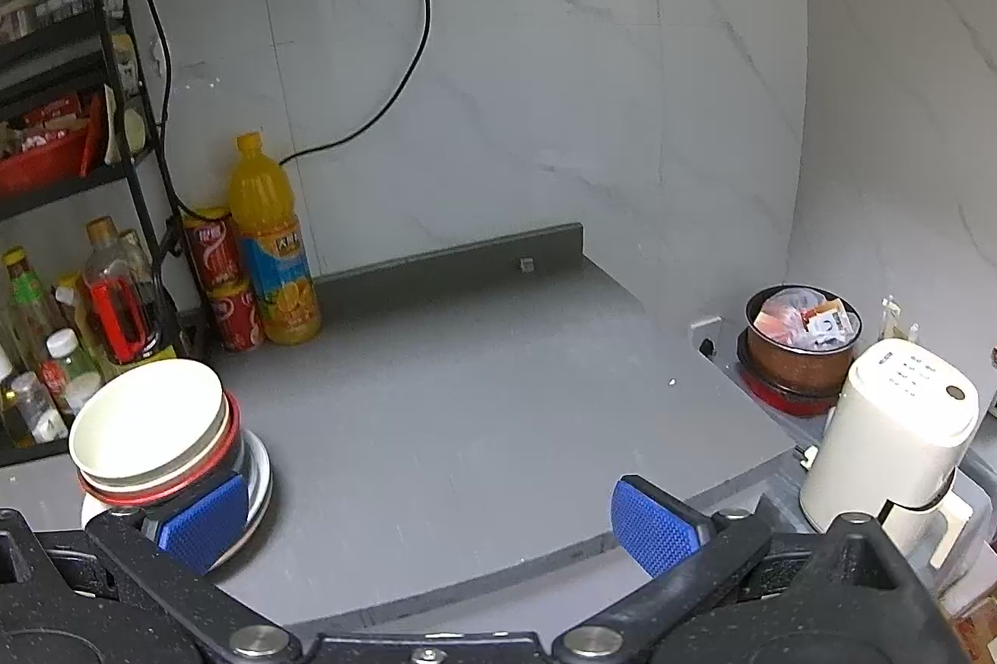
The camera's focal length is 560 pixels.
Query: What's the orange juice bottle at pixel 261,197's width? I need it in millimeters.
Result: Just about 77 mm.
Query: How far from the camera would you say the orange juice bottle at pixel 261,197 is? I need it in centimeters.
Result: Depth: 63.3 cm.
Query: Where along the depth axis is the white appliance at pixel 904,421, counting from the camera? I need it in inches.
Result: Somewhere near 18.4 in.
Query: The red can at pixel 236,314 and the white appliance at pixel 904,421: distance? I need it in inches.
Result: Best guess: 33.2 in.
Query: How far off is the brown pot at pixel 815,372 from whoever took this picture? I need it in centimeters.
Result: That's 77.4 cm.
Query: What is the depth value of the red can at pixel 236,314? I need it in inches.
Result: It's about 28.0 in away.
